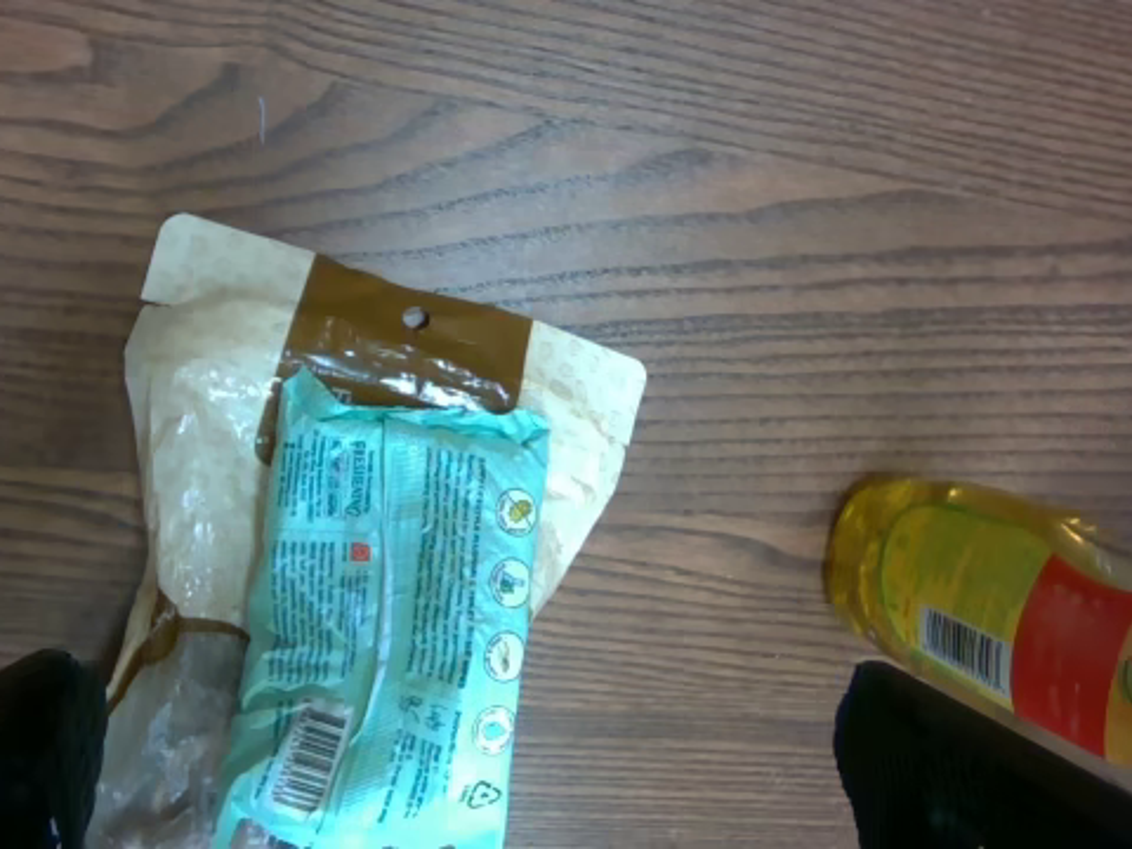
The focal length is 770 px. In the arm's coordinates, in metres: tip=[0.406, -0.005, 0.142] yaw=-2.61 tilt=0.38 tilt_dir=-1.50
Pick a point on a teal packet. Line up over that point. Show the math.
Teal packet: pixel (366, 765)
Spot straight below the gripper: (383, 506)
Error right in the image ≈ -0.005 m
Error up in the image ≈ -0.066 m
Image right, in the arm's axes = (cos(yaw), sin(yaw)) = (cos(-2.61), sin(-2.61)) = (-0.862, -0.507)
Image up, in the arm's axes = (-sin(yaw), cos(yaw)) = (0.507, -0.862)
Move = error right × image right + error up × image up = -0.005 × (-0.862, -0.507) + (-0.066) × (0.507, -0.862) = (-0.029, 0.059) m
Target = tip + move = (0.406, -0.005) + (-0.029, 0.059) = (0.377, 0.054) m
Length of the move = √((-0.029)² + 0.059²) = 0.066 m
Lined up before moving (within 0.02 m)? 0.066 ≥ 0.02, so no
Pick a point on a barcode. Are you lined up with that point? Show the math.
Barcode: pixel (972, 652)
Spot straight below the gripper: (383, 506)
Error right in the image ≈ 0.171 m
Error up in the image ≈ -0.046 m
Image right, in the arm's axes = (cos(yaw), sin(yaw)) = (cos(-2.61), sin(-2.61)) = (-0.862, -0.507)
Image up, in the arm's axes = (-sin(yaw), cos(yaw)) = (0.507, -0.862)
Move = error right × image right + error up × image up = 0.171 × (-0.862, -0.507) + (-0.046) × (0.507, -0.862) = (-0.171, -0.047) m
Target = tip + move = (0.406, -0.005) + (-0.171, -0.047) = (0.235, -0.052) m
Length of the move = √((-0.171)² + (-0.047)²) = 0.177 m
Lined up (within 0.02 m)? 0.177 ≥ 0.02, so no
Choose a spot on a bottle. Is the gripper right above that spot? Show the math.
Bottle: pixel (972, 581)
Spot straight below the gripper: (383, 506)
Error right in the image ≈ 0.173 m
Error up in the image ≈ -0.026 m
Image right, in the arm's axes = (cos(yaw), sin(yaw)) = (cos(-2.61), sin(-2.61)) = (-0.862, -0.507)
Image up, in the arm's axes = (-sin(yaw), cos(yaw)) = (0.507, -0.862)
Move = error right × image right + error up × image up = 0.173 × (-0.862, -0.507) + (-0.026) × (0.507, -0.862) = (-0.162, -0.065) m
Target = tip + move = (0.406, -0.005) + (-0.162, -0.065) = (0.244, -0.070) m
Length of the move = √((-0.162)² + (-0.065)²) = 0.175 m
Lined up (within 0.02 m)? 0.175 ≥ 0.02, so no
